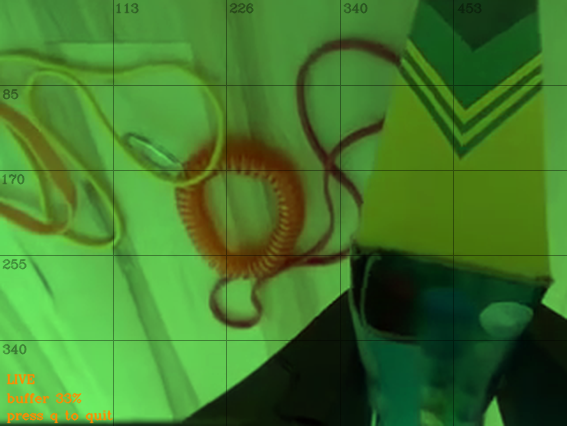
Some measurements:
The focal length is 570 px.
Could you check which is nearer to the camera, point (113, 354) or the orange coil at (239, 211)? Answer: the orange coil at (239, 211)
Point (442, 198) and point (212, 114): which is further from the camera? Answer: point (212, 114)
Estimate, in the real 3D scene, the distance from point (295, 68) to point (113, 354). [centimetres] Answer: 17.9 centimetres
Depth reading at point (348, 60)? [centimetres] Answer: 16.8 centimetres
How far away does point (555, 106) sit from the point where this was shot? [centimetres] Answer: 16.1 centimetres
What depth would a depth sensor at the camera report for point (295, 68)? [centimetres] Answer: 17.4 centimetres
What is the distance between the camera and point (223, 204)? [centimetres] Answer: 21.2 centimetres
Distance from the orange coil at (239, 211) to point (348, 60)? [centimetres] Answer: 7.1 centimetres
